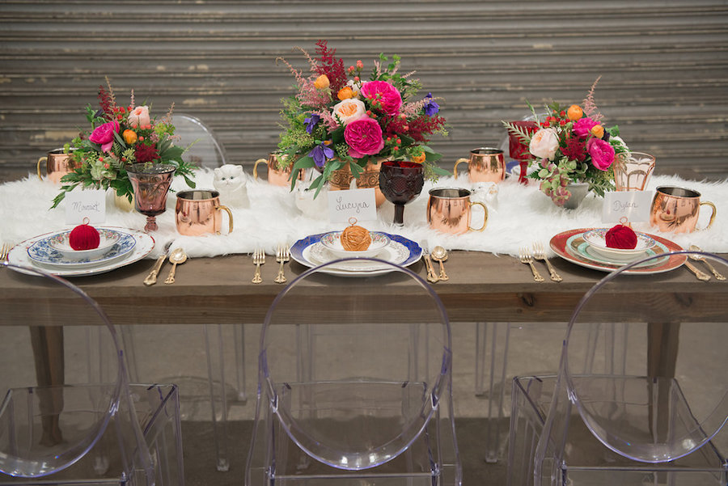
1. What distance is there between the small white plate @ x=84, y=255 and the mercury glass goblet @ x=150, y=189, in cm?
22.3cm
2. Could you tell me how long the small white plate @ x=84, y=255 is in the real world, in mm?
137mm
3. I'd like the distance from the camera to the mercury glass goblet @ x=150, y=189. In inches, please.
85.0in
